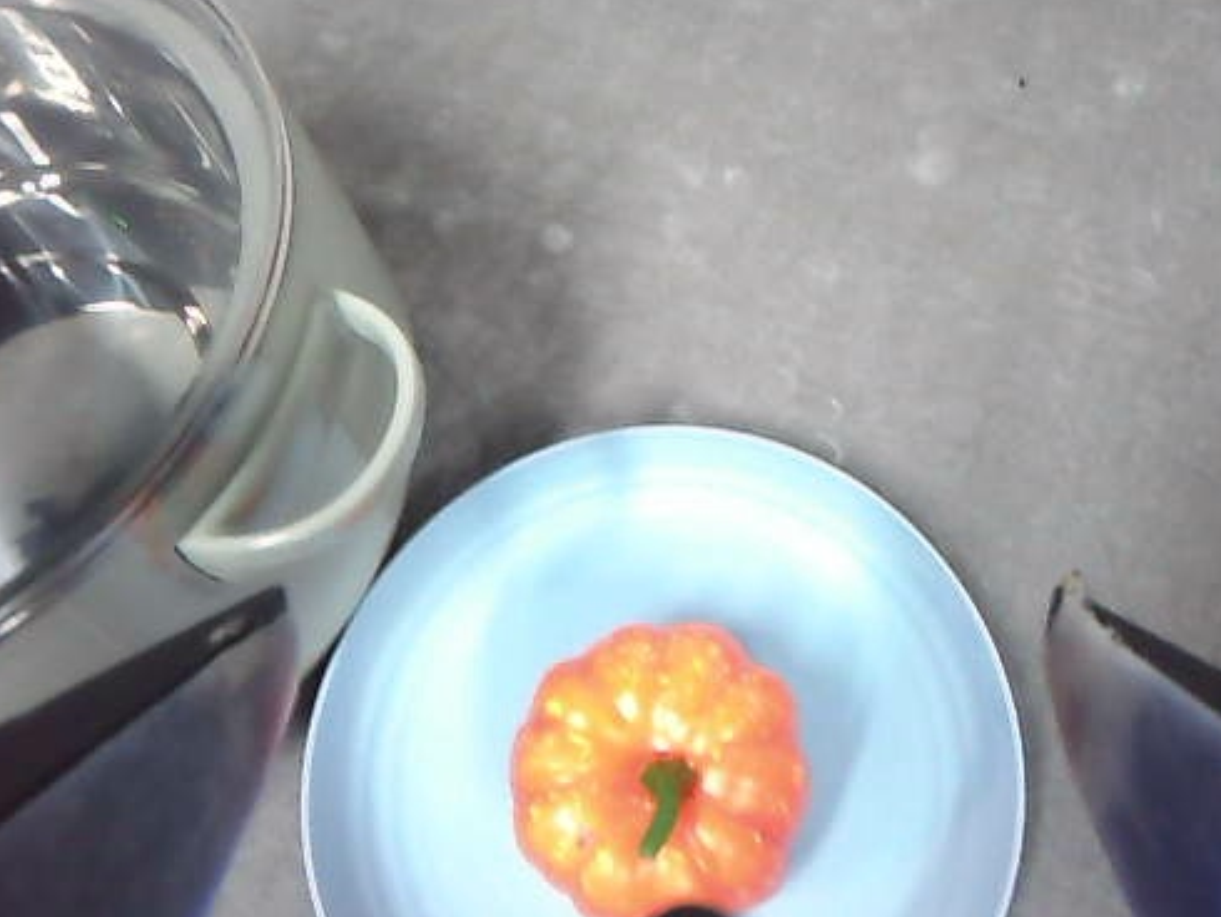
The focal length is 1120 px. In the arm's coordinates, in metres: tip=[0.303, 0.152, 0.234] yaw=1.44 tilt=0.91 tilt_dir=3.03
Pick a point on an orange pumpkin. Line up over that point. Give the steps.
Orange pumpkin: pixel (661, 771)
Where the gripper would land: (679, 853)
Gap right in the picture ≈ -0.004 m
Gap up in the picture ≈ 0.019 m
Picture right, in the arm's axes = (cos(yaw), sin(yaw)) = (cos(1.44), sin(1.44)) = (0.130, 0.991)
Picture up, in the arm's axes = (-sin(yaw), cos(yaw)) = (-0.991, 0.130)
Move = gap right × picture right + gap up × picture up = -0.004 × (0.130, 0.991) + 0.019 × (-0.991, 0.130) = (-0.019, -0.001) m
New position = tip + move = (0.303, 0.152) + (-0.019, -0.001) = (0.284, 0.151) m
Distance to move = √((-0.019)² + (-0.001)²) = 0.019 m
Lined up to begin with (within 0.02 m)? 0.019 < 0.02, so yes
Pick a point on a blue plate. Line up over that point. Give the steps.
Blue plate: pixel (661, 527)
Where the gripper would land: (679, 853)
Gap right in the picture ≈ -0.006 m
Gap up in the picture ≈ 0.107 m
Picture right, in the arm's axes = (cos(yaw), sin(yaw)) = (cos(1.44), sin(1.44)) = (0.130, 0.991)
Picture up, in the arm's axes = (-sin(yaw), cos(yaw)) = (-0.991, 0.130)
Move = gap right × picture right + gap up × picture up = -0.006 × (0.130, 0.991) + 0.107 × (-0.991, 0.130) = (-0.107, 0.008) m
New position = tip + move = (0.303, 0.152) + (-0.107, 0.008) = (0.196, 0.160) m
Distance to move = √((-0.107)² + 0.008²) = 0.107 m
Lined up to begin with (within 0.02 m)? 0.107 ≥ 0.02, so no
